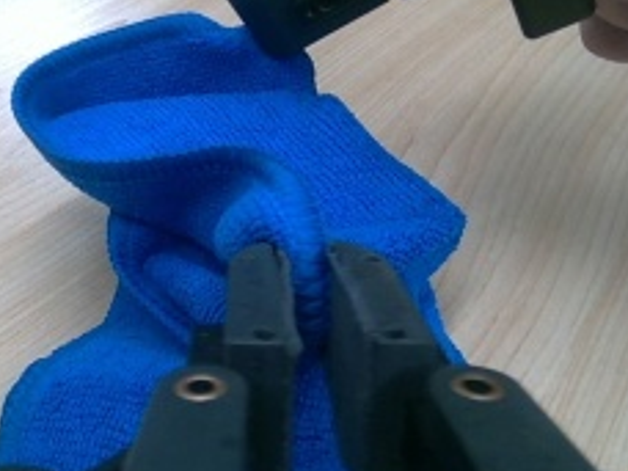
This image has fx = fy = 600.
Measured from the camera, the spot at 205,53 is 177 millimetres away.
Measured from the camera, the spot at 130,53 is 174 millimetres away.
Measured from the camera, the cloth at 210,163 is 127 millimetres away.
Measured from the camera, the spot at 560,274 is 216 millimetres away.
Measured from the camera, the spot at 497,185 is 241 millimetres away.
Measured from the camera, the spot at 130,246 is 157 millimetres away.
